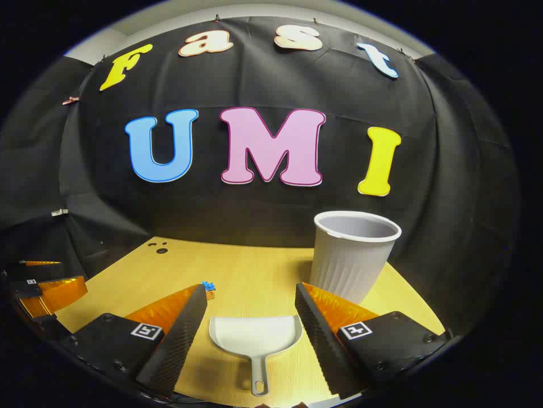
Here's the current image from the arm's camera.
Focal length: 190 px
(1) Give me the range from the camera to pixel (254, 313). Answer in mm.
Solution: The depth is 379 mm.
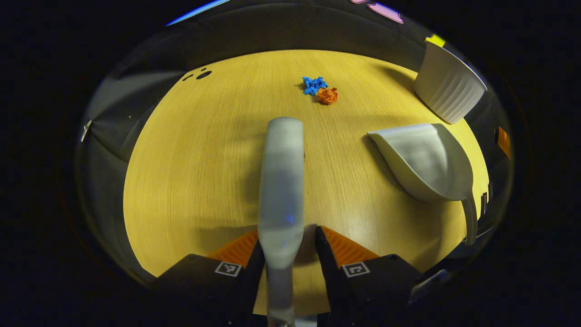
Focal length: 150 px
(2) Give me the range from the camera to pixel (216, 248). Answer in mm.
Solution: The depth is 136 mm.
